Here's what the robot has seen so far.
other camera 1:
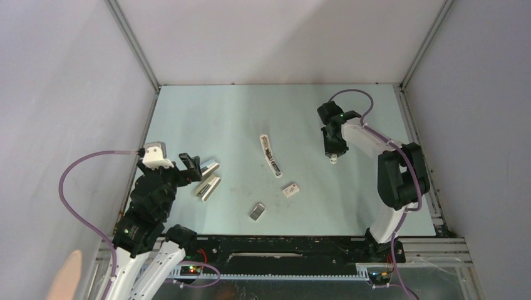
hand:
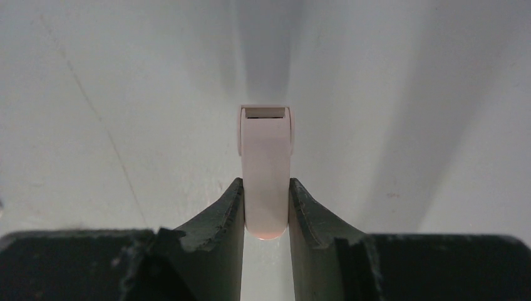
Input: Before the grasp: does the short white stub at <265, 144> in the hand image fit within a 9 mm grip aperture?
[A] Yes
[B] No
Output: B
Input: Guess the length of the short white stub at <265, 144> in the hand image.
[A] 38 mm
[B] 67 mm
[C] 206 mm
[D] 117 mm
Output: B
